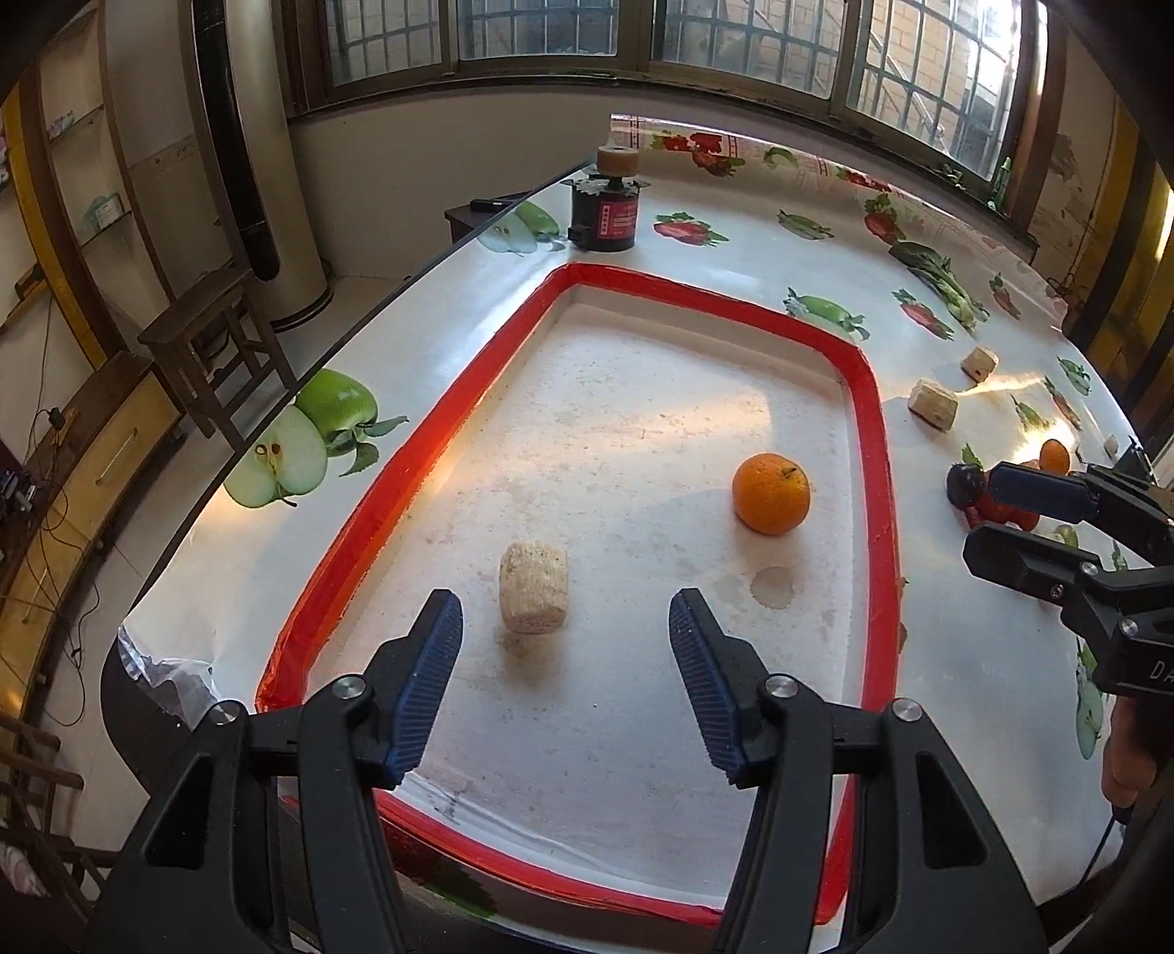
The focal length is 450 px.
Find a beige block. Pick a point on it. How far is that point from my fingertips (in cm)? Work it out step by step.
Where the fingertips would meet: at (563, 599), depth ~ 13.1 cm
Beige block: at (534, 588), depth ~ 14.8 cm
Ahead = object depth - fingertip depth = 14.8 - 13.1 = 1.7 cm
Right of the fingertips ~ -1.0 cm
Down from the fingertips ~ 0.1 cm
Total distance = sqrt(ahead**2 + right**2 + down**2) = sqrt(1.7**2 + (-1.0)**2 + 0.1**2) = 2.0 cm
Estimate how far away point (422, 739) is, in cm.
7.9
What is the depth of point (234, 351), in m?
1.49
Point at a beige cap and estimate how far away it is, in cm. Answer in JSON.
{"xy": [618, 161], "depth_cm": 29.3}
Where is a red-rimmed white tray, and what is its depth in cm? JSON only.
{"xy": [874, 441], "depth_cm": 19.9}
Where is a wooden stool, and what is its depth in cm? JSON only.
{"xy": [199, 311], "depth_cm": 92.4}
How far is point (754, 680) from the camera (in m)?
0.08
